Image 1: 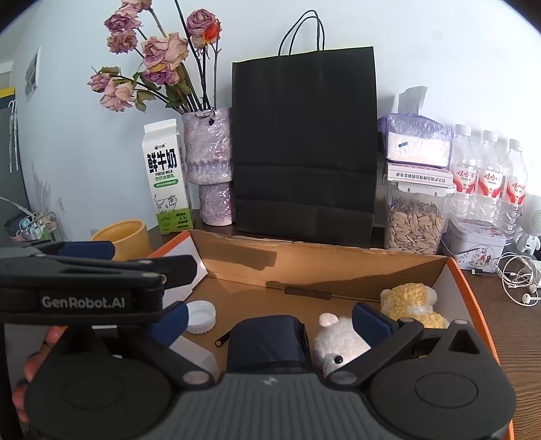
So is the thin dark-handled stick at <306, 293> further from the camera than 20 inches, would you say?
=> No.
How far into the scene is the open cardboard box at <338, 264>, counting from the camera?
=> 10.8 inches.
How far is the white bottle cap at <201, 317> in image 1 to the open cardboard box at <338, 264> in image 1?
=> 6.3 inches.
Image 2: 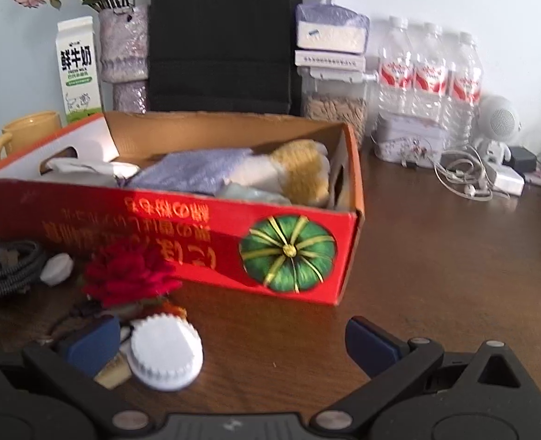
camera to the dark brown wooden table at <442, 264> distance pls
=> 10.9 inches.
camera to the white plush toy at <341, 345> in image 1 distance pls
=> 7.0 inches.
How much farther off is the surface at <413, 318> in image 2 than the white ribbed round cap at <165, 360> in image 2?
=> 2.4 inches.
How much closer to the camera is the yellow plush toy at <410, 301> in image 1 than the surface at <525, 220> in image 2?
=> 6.6 inches.
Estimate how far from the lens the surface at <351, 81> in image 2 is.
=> 18.2 inches.
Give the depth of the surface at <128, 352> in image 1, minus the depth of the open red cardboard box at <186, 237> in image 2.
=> -5.8 inches.
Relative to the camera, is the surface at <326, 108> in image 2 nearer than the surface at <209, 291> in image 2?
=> No.
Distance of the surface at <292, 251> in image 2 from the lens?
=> 8.2 inches.
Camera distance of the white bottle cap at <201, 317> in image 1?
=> 10.0 inches.
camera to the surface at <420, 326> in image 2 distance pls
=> 8.4 inches.
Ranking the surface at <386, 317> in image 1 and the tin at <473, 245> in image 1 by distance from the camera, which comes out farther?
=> The tin at <473, 245> in image 1.
